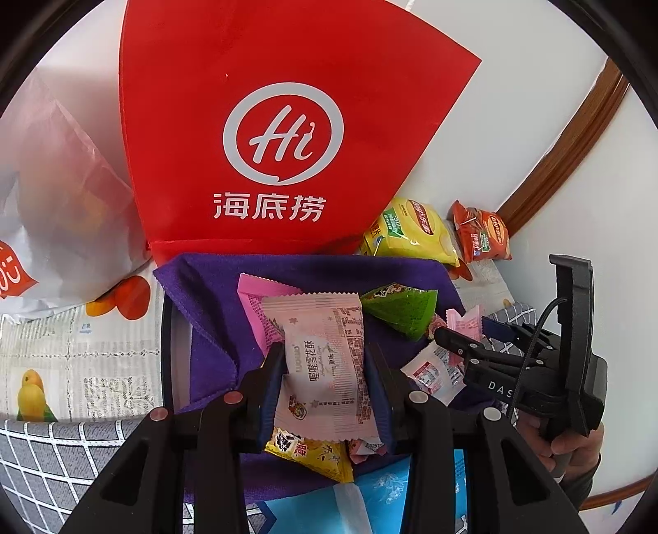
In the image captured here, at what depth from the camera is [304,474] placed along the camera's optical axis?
0.151 m

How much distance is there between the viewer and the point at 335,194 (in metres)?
0.207

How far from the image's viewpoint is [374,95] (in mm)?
130

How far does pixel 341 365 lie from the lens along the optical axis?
4.14 inches

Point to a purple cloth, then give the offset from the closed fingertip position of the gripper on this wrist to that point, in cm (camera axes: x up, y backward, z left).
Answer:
(214, 296), offset (2.5, -9.2, 10.2)

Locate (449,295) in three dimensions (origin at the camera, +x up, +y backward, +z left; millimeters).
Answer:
(-13, -309, -168)

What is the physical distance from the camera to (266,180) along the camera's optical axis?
178 millimetres

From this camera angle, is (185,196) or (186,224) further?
(186,224)

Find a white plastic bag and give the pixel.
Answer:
[54, 206]

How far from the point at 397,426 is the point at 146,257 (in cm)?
27.7

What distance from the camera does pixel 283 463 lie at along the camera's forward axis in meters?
0.162

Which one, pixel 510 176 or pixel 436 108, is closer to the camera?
pixel 436 108

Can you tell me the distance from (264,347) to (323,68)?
202 millimetres

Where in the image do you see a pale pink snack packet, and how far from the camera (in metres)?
(325, 325), 0.120 metres

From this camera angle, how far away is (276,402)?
0.086 meters

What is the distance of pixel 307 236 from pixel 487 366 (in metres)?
0.195

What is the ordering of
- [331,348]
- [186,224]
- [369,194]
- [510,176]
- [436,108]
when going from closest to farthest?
[331,348] → [436,108] → [186,224] → [369,194] → [510,176]

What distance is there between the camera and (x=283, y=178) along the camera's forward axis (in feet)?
0.592

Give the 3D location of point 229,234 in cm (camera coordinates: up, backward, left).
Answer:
(4.7, -21.5, 8.5)

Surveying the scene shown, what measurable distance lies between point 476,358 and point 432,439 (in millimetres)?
149
